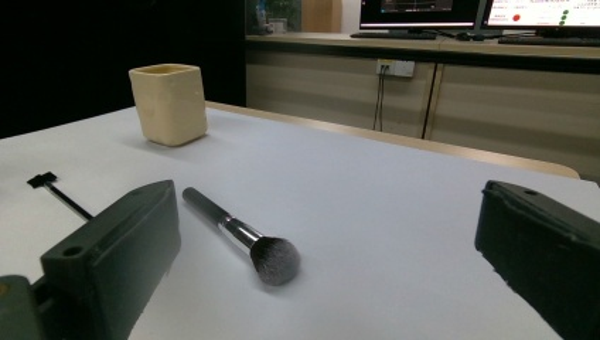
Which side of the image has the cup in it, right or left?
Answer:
left
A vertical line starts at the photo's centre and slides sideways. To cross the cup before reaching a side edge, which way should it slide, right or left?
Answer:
left
